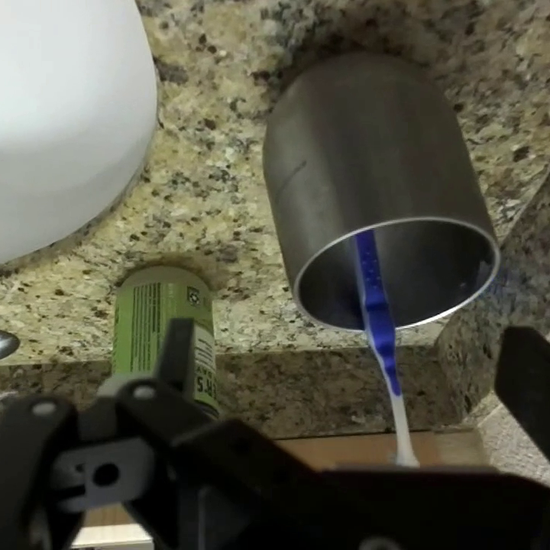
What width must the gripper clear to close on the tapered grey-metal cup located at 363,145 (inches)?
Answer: 3 inches.
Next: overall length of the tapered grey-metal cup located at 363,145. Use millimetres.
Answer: 130 millimetres.
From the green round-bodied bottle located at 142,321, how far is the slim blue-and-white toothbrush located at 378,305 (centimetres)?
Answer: 17 centimetres.
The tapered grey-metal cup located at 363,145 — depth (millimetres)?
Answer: 227 millimetres.
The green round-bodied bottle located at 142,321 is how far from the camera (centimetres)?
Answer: 36 centimetres.
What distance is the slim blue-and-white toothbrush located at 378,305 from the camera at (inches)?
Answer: 10 inches.
